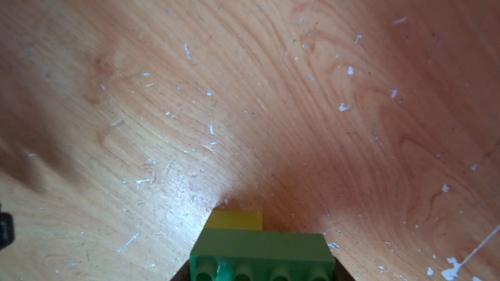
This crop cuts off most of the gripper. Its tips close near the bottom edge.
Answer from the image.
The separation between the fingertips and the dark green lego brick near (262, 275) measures 1.8 cm.
